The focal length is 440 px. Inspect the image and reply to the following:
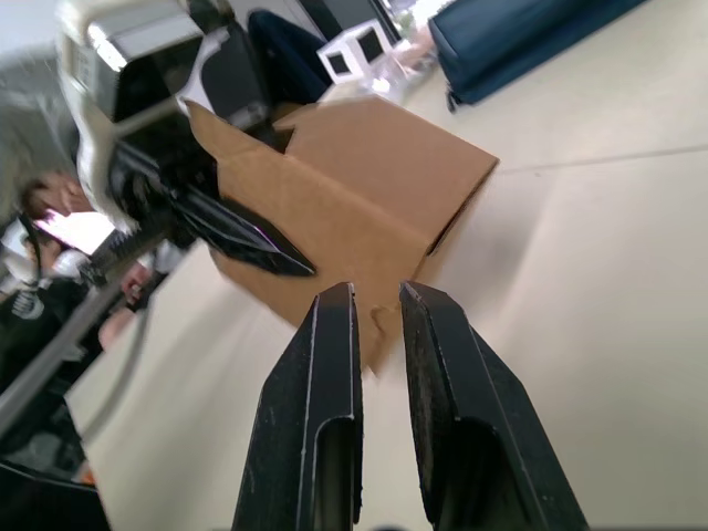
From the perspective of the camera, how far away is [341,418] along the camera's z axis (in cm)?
5.9

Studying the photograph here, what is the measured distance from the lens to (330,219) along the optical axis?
0.16 metres

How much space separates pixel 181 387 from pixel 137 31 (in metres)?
0.34

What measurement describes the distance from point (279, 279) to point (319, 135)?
0.06 meters

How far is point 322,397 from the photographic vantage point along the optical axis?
0.204 feet

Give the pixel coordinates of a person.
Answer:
(49,241)

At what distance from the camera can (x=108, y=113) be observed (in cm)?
17.8

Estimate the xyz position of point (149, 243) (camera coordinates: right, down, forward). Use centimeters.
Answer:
(-10.2, -0.9, 21.4)

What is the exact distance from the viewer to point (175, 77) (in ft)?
0.60

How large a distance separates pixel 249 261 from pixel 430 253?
0.256 feet

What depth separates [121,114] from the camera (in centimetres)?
18.0

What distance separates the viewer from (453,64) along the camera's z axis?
1.357 ft

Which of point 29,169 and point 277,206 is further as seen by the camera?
point 29,169

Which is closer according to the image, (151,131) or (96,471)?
(151,131)

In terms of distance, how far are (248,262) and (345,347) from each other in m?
0.12

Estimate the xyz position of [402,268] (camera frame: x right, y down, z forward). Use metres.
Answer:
(0.016, 0.002, 0.148)

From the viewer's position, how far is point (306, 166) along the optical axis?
0.15m

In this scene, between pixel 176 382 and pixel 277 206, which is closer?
pixel 277 206
